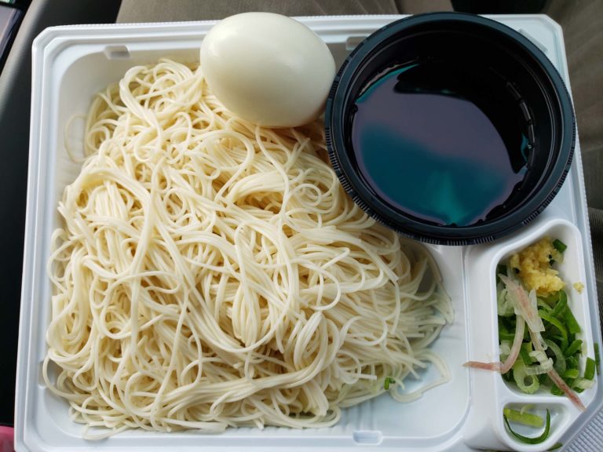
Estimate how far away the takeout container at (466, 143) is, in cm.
20.9
